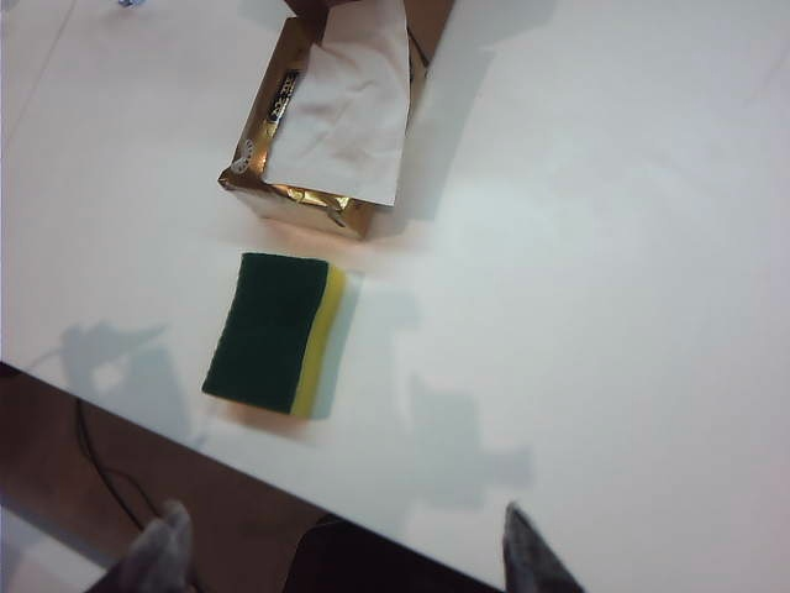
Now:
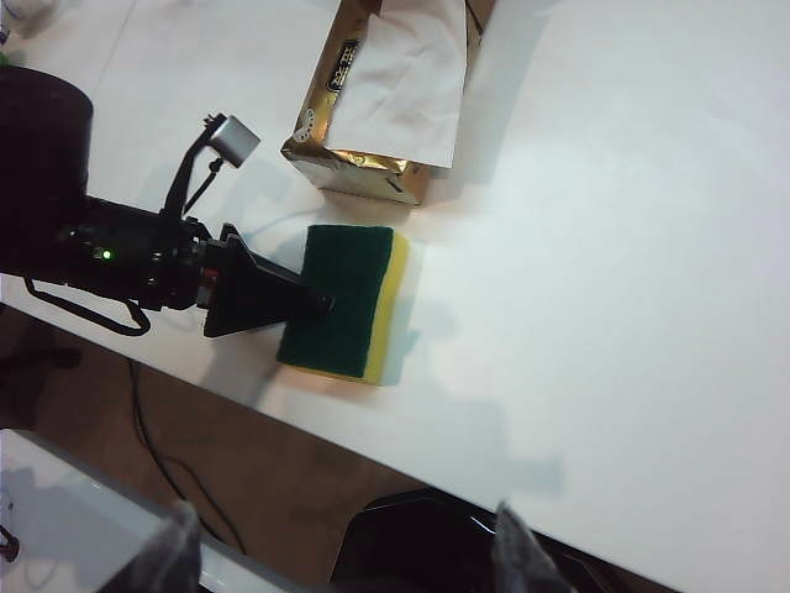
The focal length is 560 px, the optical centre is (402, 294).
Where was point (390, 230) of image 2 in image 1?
[326, 263]
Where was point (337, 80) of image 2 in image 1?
[277, 112]
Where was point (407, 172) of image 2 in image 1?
[349, 208]
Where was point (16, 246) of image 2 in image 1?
moved
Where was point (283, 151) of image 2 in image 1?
[220, 180]
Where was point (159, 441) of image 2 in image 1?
[103, 453]
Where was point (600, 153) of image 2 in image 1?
[539, 196]
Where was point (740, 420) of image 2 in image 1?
[665, 472]
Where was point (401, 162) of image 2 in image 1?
[342, 199]
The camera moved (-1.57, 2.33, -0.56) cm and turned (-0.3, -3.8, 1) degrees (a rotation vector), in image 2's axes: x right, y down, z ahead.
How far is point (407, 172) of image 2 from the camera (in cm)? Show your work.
Same point in image 1: (349, 208)
Lens distortion: small
Without the rotation = (349, 208) rotated by (0.3, 3.8, -1) degrees = (385, 206)
Parallax in y = 206 - 172 = 34 px
Pixels from centre = 206 - 294 = -88 px
Depth = (focal length * move down - pixels from centre * move ahead) / parallax = (560 * 2.33 - (-88) * (-0.56)) / 34 = (1304.8 - 49.28) / 34 = 1255.52 / 34 = 36.9 cm
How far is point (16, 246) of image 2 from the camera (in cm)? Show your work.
Same point in image 1: it moved, so can't triangulate
Estimated depth ≈ 28.1 cm
